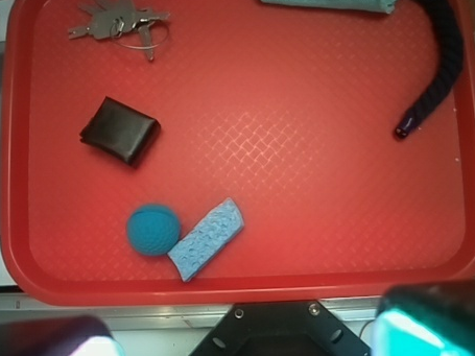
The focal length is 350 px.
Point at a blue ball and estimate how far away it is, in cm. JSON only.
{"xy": [153, 229], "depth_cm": 26.2}
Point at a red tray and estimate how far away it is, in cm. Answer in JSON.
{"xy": [280, 137], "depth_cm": 28.6}
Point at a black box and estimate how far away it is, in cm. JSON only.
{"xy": [120, 131], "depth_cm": 25.8}
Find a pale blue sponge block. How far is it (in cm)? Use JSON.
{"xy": [207, 237], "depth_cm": 26.1}
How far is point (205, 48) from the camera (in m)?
0.288
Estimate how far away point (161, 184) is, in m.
0.282
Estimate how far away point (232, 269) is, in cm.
28.1
